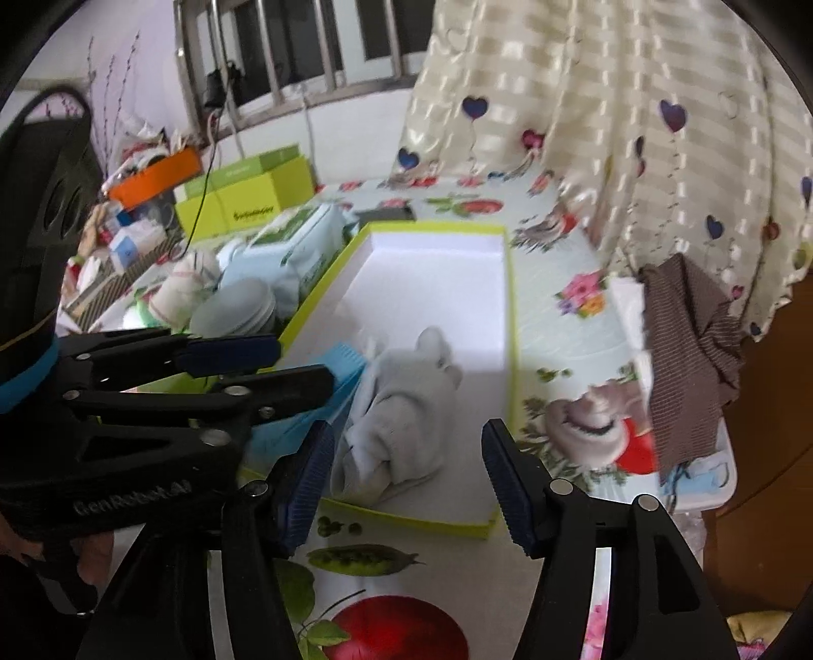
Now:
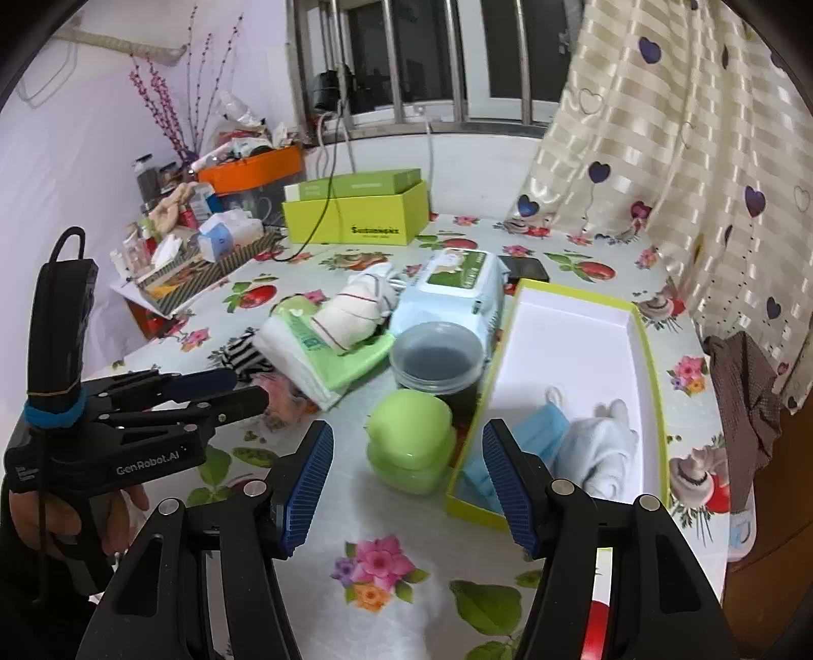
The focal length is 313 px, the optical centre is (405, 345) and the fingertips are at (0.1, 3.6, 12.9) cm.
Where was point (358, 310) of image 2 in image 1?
[180, 286]
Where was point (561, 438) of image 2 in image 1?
[353, 388]
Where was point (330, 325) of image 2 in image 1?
[160, 305]
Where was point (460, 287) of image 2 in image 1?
[278, 242]
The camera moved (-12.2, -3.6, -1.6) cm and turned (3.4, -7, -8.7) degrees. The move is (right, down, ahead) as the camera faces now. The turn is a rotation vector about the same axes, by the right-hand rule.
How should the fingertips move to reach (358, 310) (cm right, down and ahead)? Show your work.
Match in image 1: (180, 286)
Lens distortion: too large to triangulate
Depth ~ 26.4 cm
Right of the camera = (x - centre x) * depth / focal length = (358 - 405) * 26.4 / 313 = -4.0 cm
Down from the camera = (y - centre y) * depth / focal length = (310 - 345) * 26.4 / 313 = -3.0 cm
From the fingertips = (right, down, depth) - fingertips = (-4.0, -3.0, 26.4) - (0.1, 3.6, 12.9) = (-4.1, -6.6, 13.5) cm
Between the fingers? no
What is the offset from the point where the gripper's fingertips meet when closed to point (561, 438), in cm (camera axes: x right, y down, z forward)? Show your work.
Match in image 1: (353, 388)
Lens distortion: too large to triangulate
Depth ~ 19.3 cm
Right of the camera ~ 10.9 cm
Down from the camera ~ 6.6 cm
From the fingertips = (right, down, depth) - fingertips = (10.9, 6.6, 19.3) - (0.1, 3.6, 12.9) = (10.8, 3.0, 6.4) cm
Between the fingers? no
